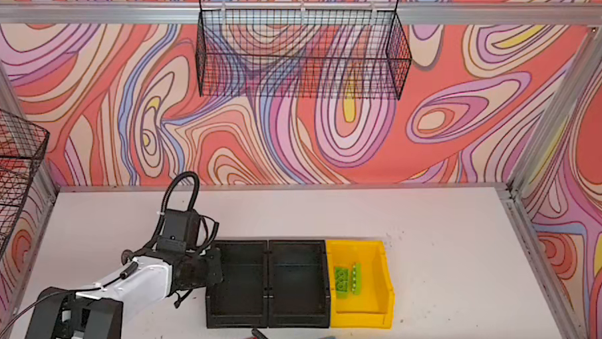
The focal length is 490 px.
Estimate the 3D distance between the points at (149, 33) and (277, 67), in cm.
27.1
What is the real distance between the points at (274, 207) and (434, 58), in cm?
50.8
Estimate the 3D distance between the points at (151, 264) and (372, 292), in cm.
52.5
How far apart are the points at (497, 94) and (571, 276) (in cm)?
43.2
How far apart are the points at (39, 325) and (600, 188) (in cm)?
103.3
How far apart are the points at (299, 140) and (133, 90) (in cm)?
40.0
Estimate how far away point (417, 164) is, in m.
1.247
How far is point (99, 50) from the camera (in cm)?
100.3
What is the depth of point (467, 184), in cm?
128.6
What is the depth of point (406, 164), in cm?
124.2
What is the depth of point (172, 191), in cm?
80.8
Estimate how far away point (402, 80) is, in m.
0.846
